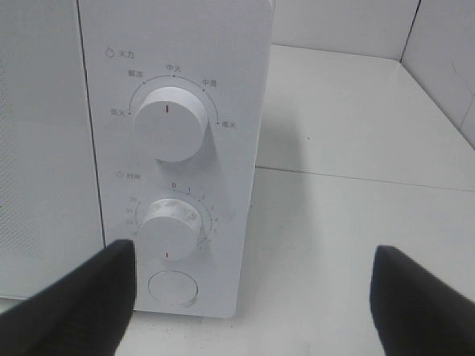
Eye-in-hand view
finger-to-knobs @ <167, 125> gap (cm): 11.0
